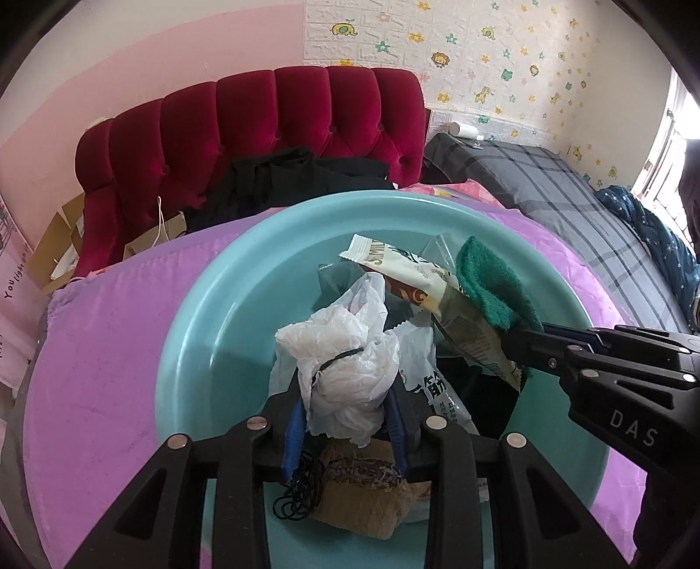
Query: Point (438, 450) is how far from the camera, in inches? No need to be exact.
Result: 3 in.
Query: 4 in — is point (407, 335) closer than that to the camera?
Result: No.
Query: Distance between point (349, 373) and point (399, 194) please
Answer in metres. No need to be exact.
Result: 0.15 m.
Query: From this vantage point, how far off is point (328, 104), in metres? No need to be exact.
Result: 0.69 m.
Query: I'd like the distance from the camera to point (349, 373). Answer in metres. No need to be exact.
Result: 0.10 m.
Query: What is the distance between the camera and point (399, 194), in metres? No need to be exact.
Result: 0.19 m.
